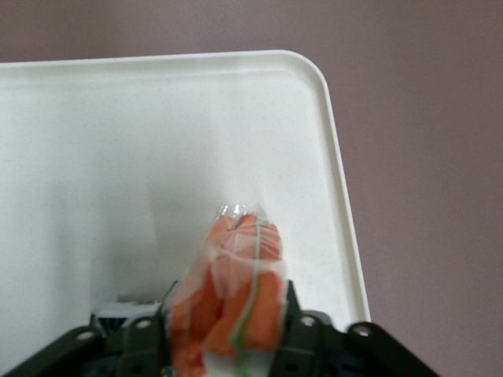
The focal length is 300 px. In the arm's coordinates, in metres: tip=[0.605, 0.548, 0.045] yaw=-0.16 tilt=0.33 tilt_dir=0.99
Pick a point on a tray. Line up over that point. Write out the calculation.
Tray: at (118, 157)
Spot straight below the gripper: (235, 292)
Error right in the picture: about -0.077 m
Error up in the picture: about 0.084 m
Picture right, in the arm's axes = (cos(yaw), sin(yaw)) = (cos(-0.16), sin(-0.16)) = (0.987, -0.159)
Picture up, in the arm's axes = (-sin(yaw), cos(yaw)) = (0.159, 0.987)
Move = error right * picture right + error up * picture up = -0.077 * (0.987, -0.159) + 0.084 * (0.159, 0.987) = (-0.063, 0.095) m
New position = tip + move = (0.605, 0.548) + (-0.063, 0.095) = (0.542, 0.643) m
Length of the move = sqrt((-0.063)^2 + 0.095^2) = 0.114 m
Lined up before moving (within 0.02 m)? 0.114 >= 0.02, so no
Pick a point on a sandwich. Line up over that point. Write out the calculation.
Sandwich: at (233, 287)
Spot straight below the gripper: (235, 292)
Error right in the picture: about -0.004 m
Error up in the picture: about 0.008 m
Picture right, in the arm's axes = (cos(yaw), sin(yaw)) = (cos(-0.16), sin(-0.16)) = (0.987, -0.159)
Picture up, in the arm's axes = (-sin(yaw), cos(yaw)) = (0.159, 0.987)
Move = error right * picture right + error up * picture up = -0.004 * (0.987, -0.159) + 0.008 * (0.159, 0.987) = (-0.003, 0.009) m
New position = tip + move = (0.605, 0.548) + (-0.003, 0.009) = (0.602, 0.557) m
Length of the move = sqrt((-0.003)^2 + 0.009^2) = 0.009 m
Lined up before moving (within 0.02 m)? 0.009 < 0.02, so yes
